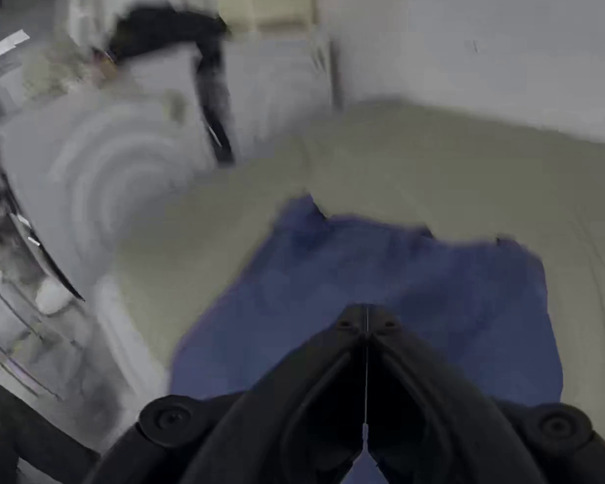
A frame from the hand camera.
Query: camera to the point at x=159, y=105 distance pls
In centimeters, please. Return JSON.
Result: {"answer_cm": 58.2}
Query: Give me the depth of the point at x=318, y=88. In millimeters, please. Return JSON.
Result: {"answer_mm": 994}
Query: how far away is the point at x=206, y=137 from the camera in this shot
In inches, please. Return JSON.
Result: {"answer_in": 28.6}
